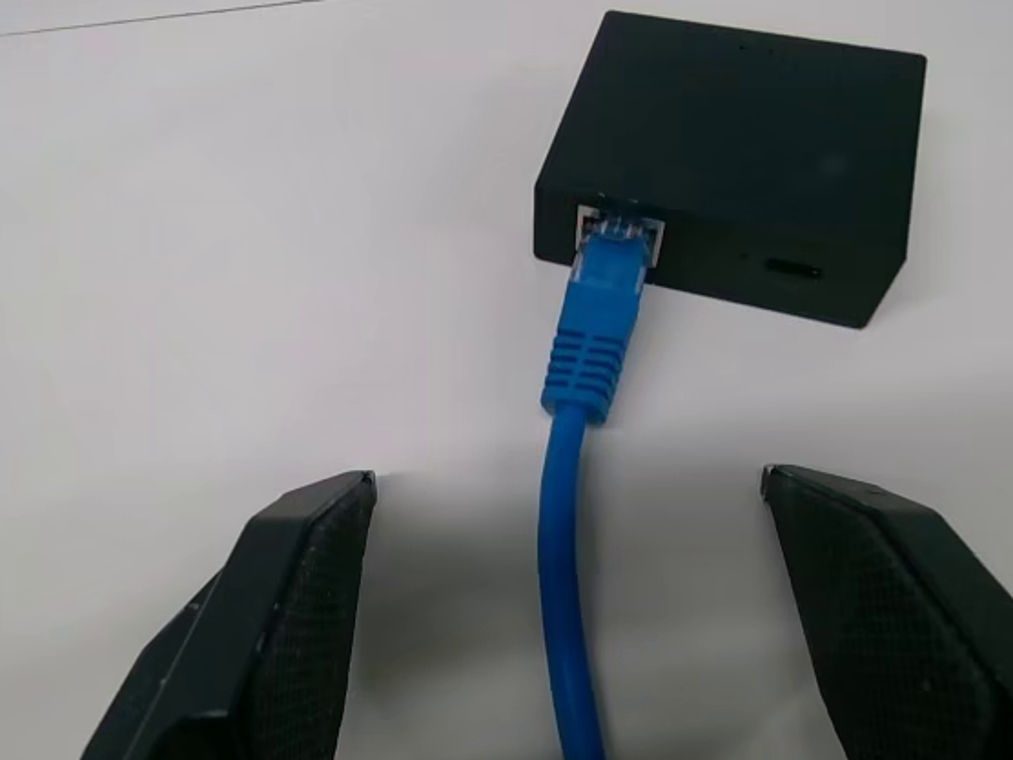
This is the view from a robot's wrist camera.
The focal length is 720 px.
Query: I'm about to grab the small black box located at 767,144. How wide is it?
1: 28 mm
2: 56 mm
3: 7 mm
4: 14 mm
Result: 2
Query: Tell me how far into the scene the small black box located at 767,144 sits, measured from the camera.
1: 52 mm
2: 77 mm
3: 115 mm
Result: 3
